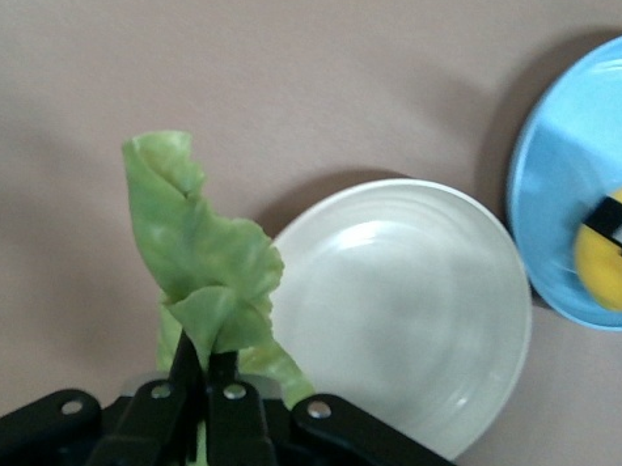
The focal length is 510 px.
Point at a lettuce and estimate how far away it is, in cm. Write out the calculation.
Pixel: (201, 265)
Endpoints: (158, 284), (280, 255)
Size in pixels = sqrt((280 - 158)^2 + (284 - 255)^2) = 125 px
Actual size ≈ 3.3 cm
Distance = focal length * actual size / size in pixels = 510 * 3.3 / 125 = 13.5 cm
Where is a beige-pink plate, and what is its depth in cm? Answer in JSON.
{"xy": [409, 316], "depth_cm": 31.5}
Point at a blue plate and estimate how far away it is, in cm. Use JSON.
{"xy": [572, 173], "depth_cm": 32.7}
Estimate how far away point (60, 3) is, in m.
0.255
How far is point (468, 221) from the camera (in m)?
0.299
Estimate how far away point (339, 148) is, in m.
0.297
